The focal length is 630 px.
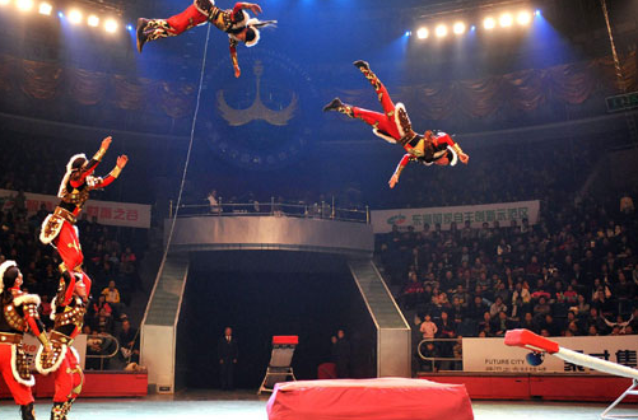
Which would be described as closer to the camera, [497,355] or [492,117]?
[497,355]

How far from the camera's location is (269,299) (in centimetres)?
1867

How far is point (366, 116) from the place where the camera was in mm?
7414

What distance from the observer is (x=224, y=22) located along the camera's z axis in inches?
256

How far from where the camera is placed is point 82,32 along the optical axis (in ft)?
67.8

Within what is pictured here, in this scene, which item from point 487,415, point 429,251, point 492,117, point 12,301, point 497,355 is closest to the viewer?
point 12,301

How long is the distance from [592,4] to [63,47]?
17040 mm

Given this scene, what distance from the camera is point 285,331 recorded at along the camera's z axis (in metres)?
18.4

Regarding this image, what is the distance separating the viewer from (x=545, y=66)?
20.9 metres

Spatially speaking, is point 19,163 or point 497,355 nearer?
point 497,355

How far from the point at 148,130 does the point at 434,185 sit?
33.6 ft

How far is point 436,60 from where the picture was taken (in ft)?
73.9

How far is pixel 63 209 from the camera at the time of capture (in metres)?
7.30

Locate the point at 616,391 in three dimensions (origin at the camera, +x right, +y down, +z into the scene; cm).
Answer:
(557, 339, 1175)

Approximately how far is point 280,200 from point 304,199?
138 centimetres

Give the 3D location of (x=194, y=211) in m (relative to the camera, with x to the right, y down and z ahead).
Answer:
(-4.17, 0.07, 20.96)

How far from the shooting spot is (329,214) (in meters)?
18.2

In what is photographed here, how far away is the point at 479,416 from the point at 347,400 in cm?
329

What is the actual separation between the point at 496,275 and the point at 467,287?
893 millimetres

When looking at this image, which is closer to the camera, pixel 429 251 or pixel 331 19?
pixel 429 251

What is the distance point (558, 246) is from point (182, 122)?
41.7 feet

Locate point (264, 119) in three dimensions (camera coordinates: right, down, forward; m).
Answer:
(-1.81, -3.00, 20.76)

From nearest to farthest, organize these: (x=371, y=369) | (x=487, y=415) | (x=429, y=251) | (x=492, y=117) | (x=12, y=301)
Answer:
(x=12, y=301), (x=487, y=415), (x=371, y=369), (x=429, y=251), (x=492, y=117)
